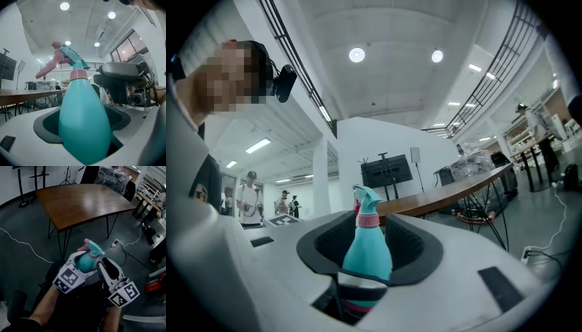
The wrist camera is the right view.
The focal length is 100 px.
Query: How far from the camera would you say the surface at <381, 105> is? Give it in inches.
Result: 169.8 in
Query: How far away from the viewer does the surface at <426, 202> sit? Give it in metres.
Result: 0.335 m
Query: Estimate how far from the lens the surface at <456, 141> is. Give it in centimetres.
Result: 312.9 cm
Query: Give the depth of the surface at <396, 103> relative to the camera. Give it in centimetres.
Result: 422.8 cm
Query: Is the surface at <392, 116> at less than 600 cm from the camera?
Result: yes
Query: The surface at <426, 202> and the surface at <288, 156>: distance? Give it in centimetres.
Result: 384.4 cm
